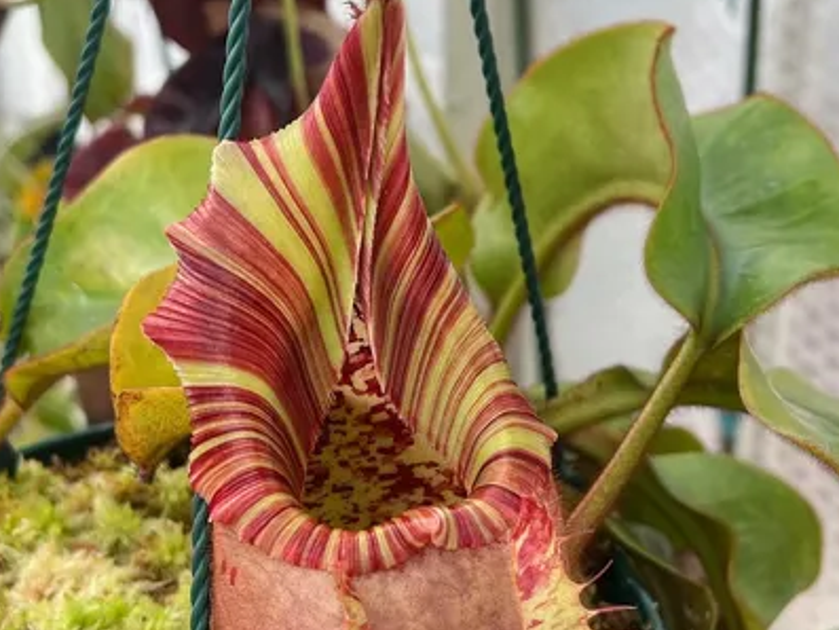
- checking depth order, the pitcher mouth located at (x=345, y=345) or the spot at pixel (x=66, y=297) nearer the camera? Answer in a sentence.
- Of the pitcher mouth located at (x=345, y=345) and the spot at pixel (x=66, y=297), the lower depth value goes to the pitcher mouth located at (x=345, y=345).
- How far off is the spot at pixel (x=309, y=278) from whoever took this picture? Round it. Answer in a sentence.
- The camera sees the spot at pixel (x=309, y=278) at a depth of 15 inches.
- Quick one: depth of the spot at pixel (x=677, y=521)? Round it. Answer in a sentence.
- The picture puts the spot at pixel (x=677, y=521) at a depth of 19 inches.
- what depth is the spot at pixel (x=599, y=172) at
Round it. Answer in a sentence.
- The distance between the lens and the spot at pixel (x=599, y=172) is 18 inches.
